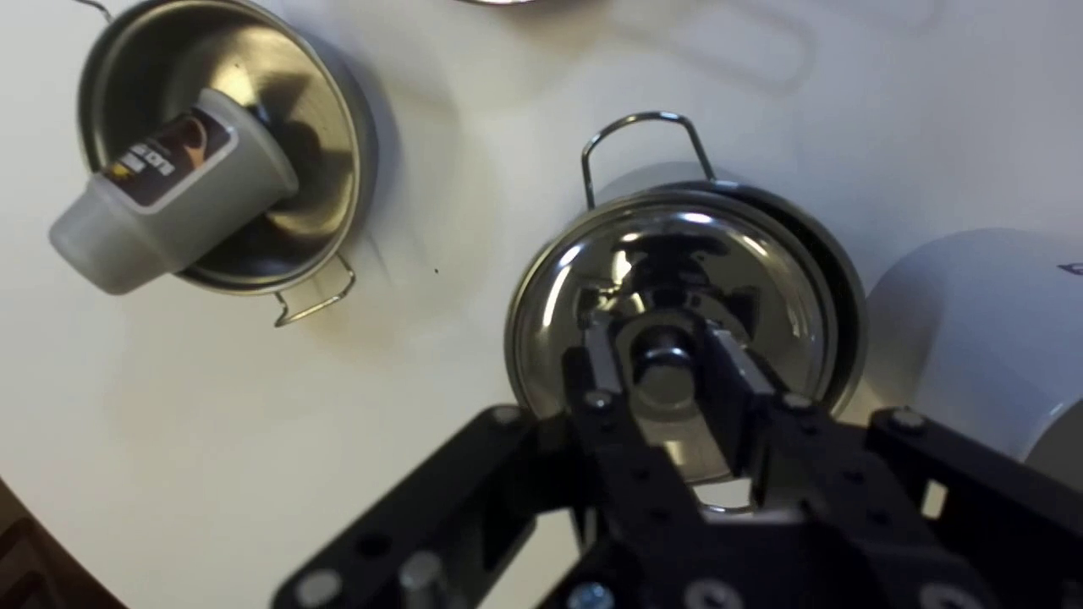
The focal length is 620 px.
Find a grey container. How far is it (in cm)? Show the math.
Location: (199, 190)
Edges: (77, 271), (266, 128)
Apparent span = √((266 − 77)² + (271 − 128)²) = 237 px
True span ≈ 7.3 cm
Depth = focal length × true span / apparent span = 620 × 7.3 / 237 = 19.1 cm
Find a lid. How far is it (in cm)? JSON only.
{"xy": [678, 262], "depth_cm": 17.7}
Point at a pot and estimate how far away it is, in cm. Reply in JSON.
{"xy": [849, 317], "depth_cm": 18.2}
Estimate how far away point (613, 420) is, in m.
0.12
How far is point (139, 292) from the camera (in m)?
0.28
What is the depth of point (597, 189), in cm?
23.6
